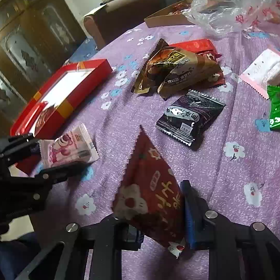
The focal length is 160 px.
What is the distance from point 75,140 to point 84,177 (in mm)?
45

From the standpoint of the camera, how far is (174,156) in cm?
14.3

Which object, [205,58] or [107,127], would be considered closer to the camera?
[205,58]

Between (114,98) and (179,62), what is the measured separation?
121 millimetres

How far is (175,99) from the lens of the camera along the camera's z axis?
0.601 feet

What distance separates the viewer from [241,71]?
0.547 ft

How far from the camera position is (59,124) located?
254mm

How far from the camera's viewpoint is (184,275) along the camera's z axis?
81mm

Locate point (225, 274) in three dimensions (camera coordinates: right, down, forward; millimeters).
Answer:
(28, 49, 36)

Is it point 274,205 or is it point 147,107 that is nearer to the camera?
point 274,205

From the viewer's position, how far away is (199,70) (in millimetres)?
161

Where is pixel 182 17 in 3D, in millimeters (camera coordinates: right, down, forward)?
(102, -338, 332)

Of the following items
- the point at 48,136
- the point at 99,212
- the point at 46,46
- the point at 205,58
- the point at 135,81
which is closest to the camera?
the point at 99,212

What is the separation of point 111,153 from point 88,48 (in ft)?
8.19

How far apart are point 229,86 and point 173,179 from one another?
0.453 feet

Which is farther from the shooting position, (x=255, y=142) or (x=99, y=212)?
(x=99, y=212)

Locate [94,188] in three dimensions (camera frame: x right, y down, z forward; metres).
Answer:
(-0.049, 0.049, 0.157)

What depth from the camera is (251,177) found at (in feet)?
0.33

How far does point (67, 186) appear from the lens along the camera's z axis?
0.18 metres

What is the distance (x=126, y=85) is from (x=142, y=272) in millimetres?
251

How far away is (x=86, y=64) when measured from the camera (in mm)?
342

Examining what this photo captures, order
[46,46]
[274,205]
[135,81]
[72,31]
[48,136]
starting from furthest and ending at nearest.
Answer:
[72,31]
[46,46]
[48,136]
[135,81]
[274,205]

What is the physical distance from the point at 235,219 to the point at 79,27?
3.74 m
